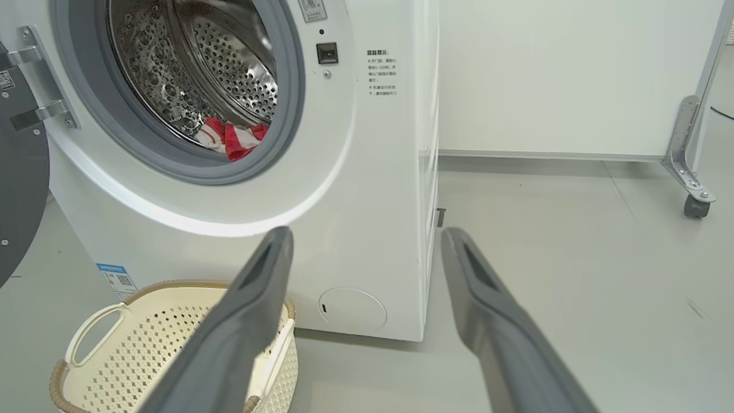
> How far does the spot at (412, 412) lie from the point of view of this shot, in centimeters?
50.8 cm
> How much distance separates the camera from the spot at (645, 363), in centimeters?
55.4 cm
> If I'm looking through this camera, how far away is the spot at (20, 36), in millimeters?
417 mm
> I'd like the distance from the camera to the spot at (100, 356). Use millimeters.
481 mm
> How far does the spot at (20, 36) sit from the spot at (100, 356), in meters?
0.409 m
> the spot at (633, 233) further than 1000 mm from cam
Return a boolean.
false
